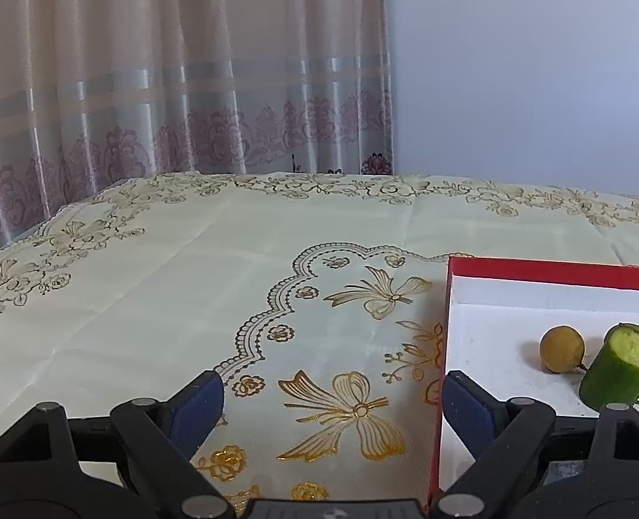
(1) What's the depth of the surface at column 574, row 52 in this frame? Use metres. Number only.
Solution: 0.89
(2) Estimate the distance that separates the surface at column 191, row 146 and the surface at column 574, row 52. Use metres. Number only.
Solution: 0.96
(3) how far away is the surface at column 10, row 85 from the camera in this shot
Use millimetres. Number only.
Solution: 545
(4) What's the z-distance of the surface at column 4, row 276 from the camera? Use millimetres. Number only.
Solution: 374
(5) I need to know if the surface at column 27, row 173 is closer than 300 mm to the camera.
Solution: no
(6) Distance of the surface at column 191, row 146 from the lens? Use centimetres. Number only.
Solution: 90
